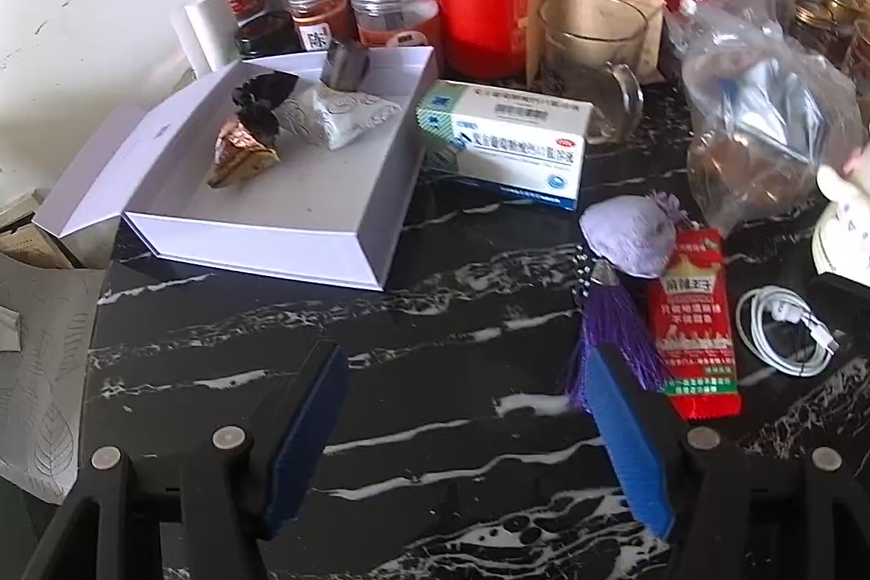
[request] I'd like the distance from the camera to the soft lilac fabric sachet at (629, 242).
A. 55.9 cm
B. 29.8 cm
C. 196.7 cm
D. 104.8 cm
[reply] B
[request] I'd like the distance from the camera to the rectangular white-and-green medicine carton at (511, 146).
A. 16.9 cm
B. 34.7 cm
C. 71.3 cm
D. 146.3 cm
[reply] B
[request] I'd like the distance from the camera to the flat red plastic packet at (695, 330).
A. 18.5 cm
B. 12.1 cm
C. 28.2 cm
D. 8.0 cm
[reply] C
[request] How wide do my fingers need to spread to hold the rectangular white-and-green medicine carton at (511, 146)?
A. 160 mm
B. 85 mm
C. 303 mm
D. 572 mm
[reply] B
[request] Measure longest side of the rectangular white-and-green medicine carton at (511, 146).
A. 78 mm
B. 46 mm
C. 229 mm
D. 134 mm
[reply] D
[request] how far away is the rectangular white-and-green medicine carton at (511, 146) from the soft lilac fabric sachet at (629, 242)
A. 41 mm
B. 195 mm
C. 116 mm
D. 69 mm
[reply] C
